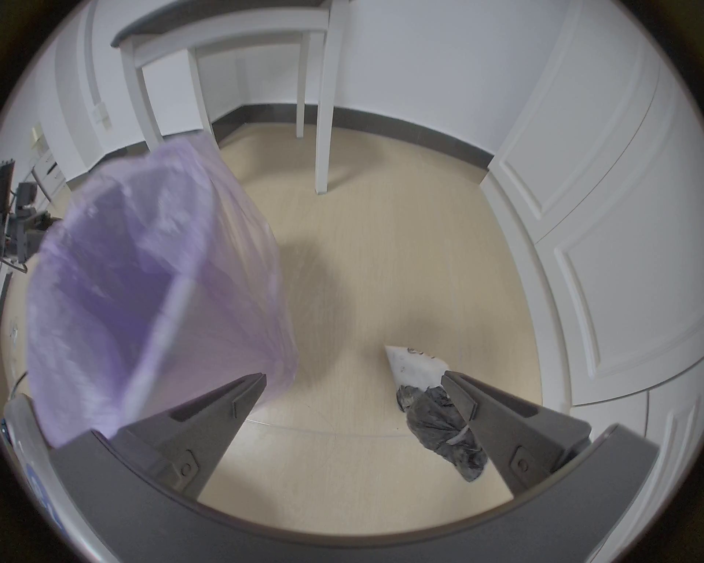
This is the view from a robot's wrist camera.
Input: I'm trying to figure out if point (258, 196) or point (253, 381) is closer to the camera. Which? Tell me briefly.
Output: Point (253, 381), I think.
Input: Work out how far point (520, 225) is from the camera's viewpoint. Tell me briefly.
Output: About 43.2 cm.
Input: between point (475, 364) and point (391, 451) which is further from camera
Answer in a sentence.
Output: Point (475, 364) is more distant.
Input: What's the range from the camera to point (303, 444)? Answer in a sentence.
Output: I'd say 21.5 cm.
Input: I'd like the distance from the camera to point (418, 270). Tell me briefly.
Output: Around 38.3 cm.
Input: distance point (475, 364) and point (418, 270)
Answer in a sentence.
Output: I get 21.8 cm.
